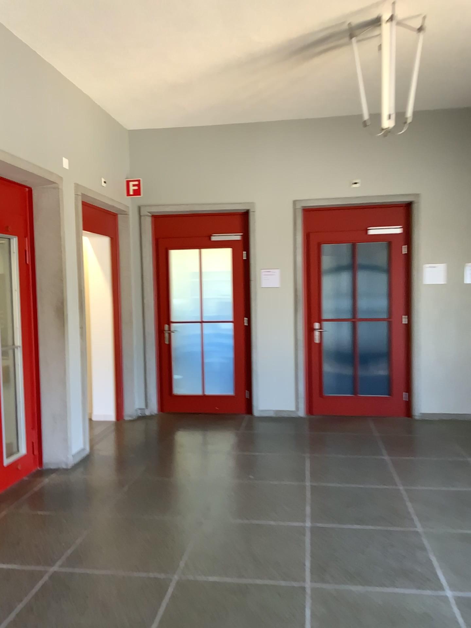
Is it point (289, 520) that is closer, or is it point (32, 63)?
point (289, 520)

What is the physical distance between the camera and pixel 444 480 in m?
3.92

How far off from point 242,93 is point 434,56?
172 centimetres

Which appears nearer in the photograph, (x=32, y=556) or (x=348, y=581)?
(x=348, y=581)

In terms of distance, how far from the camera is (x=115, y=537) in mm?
3150

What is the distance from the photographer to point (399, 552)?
2.92 meters

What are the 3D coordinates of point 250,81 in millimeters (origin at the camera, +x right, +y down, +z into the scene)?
(140, -2018, 4664)

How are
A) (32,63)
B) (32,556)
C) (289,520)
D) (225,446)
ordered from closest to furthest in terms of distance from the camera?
(32,556) → (289,520) → (32,63) → (225,446)

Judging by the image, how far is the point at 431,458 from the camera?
173 inches

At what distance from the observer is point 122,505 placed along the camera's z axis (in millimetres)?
3605

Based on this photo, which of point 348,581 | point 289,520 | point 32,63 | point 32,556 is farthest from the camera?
point 32,63

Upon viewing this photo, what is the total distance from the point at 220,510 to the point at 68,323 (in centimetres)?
203

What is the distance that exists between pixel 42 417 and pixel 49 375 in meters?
0.35

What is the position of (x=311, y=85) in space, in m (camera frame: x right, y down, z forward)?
(0.71, -2.03, 4.79)

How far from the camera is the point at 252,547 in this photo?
9.89 ft

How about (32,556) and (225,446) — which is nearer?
(32,556)

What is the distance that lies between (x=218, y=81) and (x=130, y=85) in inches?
32.8

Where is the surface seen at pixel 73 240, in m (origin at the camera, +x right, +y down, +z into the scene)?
(-1.38, -0.57, 4.50)

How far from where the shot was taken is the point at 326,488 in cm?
383

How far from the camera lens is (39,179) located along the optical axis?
13.7ft

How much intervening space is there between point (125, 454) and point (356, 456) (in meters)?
2.04

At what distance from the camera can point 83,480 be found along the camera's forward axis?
4.08 meters

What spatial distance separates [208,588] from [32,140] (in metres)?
3.28
